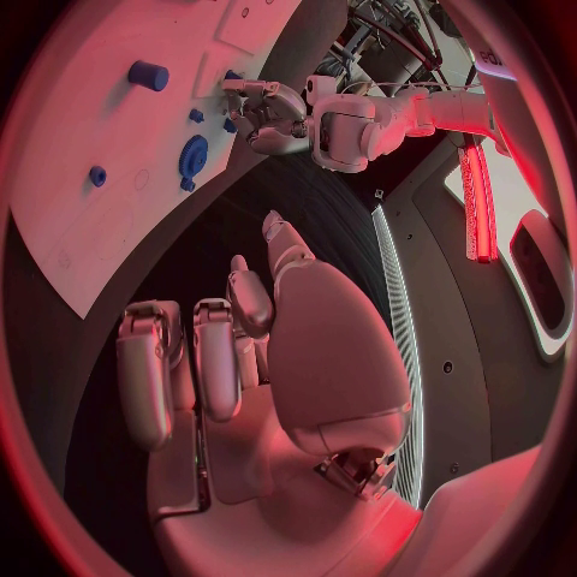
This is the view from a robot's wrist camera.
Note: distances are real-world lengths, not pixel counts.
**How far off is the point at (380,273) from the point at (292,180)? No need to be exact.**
about 4ft

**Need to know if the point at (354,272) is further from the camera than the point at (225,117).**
yes

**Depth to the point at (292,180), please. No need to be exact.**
about 4ft

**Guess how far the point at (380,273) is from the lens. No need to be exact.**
about 6ft

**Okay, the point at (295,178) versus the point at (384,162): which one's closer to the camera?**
the point at (295,178)

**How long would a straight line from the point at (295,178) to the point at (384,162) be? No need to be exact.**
about 7ft

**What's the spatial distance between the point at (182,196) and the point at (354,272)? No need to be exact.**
about 4ft

